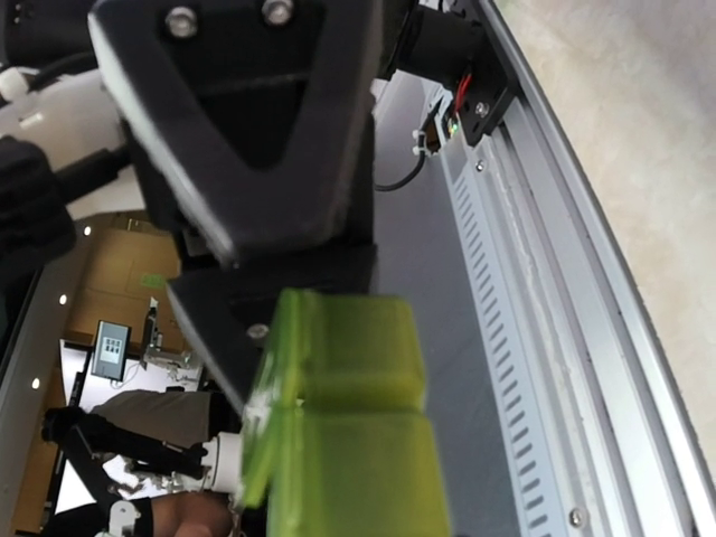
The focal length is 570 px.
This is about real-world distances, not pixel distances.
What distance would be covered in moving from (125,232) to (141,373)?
266.5cm

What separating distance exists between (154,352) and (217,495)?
2.525m

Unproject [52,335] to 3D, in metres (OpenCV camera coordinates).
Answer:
(-2.668, 0.587, 4.699)

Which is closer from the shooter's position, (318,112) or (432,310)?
(318,112)

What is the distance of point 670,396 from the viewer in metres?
0.233

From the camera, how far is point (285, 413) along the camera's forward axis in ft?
0.280

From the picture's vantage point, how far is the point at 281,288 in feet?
0.560

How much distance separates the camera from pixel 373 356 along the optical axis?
0.092 meters

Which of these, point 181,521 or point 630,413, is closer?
point 630,413

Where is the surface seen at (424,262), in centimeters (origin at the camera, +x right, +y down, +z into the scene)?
(6.6, -0.6, 51.9)

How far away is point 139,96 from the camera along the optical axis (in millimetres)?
95

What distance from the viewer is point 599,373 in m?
0.281

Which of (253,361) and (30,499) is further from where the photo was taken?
(30,499)

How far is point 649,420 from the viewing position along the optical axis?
242 mm

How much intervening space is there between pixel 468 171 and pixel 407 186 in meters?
0.140

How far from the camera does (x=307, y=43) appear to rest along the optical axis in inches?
4.62

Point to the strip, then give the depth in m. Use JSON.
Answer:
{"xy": [349, 425], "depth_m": 0.084}

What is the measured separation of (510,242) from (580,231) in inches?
2.79
